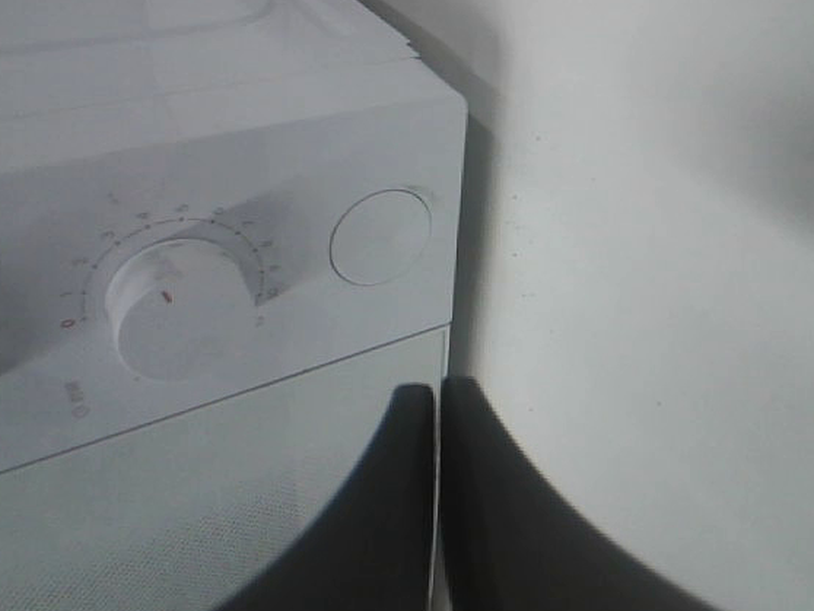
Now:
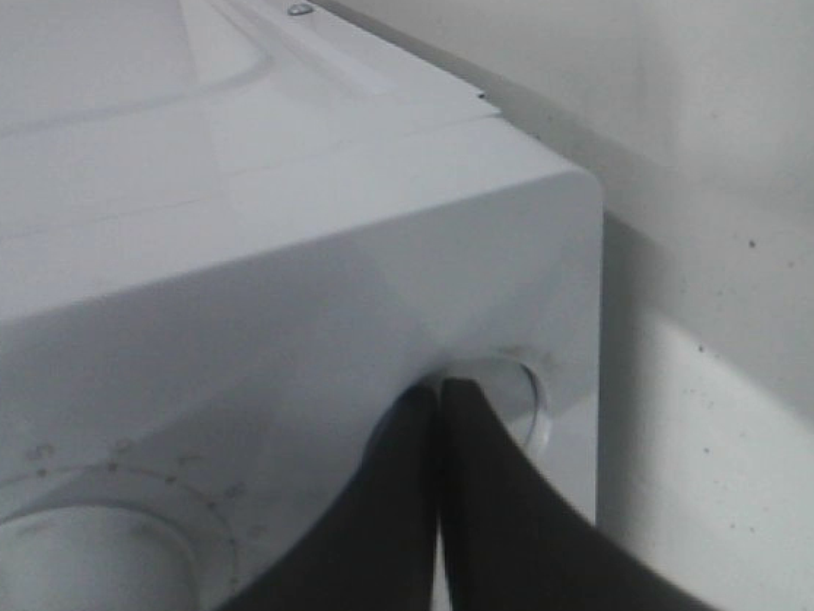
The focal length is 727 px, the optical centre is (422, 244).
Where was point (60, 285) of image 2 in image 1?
[196, 128]
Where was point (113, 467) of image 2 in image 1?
[212, 222]
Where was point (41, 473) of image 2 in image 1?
[181, 219]
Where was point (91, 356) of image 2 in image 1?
[210, 164]
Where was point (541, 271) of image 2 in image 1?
[432, 146]
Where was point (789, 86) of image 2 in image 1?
[556, 61]
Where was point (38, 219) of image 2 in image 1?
[167, 94]
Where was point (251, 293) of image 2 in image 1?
[286, 141]
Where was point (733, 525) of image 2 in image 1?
[523, 292]
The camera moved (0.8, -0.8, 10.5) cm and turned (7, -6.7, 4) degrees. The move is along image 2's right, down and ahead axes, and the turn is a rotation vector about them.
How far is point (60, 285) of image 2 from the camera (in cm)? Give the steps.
Match in image 1: (196, 128)
Lens distortion: small
Corrected for the turn = (196, 128) rotated by (-7, 6.7, -4) degrees = (284, 232)
Disparity in x = 284 - 60 = 224 px
Pixels from centre = 284 - 422 = -138 px
Depth = (focal length * move right - pixels from centre * move ahead) / disparity = (727 * 0.8 - (-138) * 10.5) / 224 = (581.6 - (-1449)) / 224 = 2030.6 / 224 = 9.1 cm
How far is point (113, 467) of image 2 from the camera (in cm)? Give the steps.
Match in image 1: (212, 222)
Lens distortion: small
Corrected for the turn = (212, 222) rotated by (-7, 6.7, -4) degrees = (303, 322)
Disparity in x = 303 - 113 = 190 px
Pixels from centre = 303 - 422 = -119 px
Depth = (focal length * move right - pixels from centre * move ahead) / disparity = (727 * 0.8 - (-119) * 10.5) / 190 = (581.6 - (-1249.5)) / 190 = 1831.1 / 190 = 9.6 cm
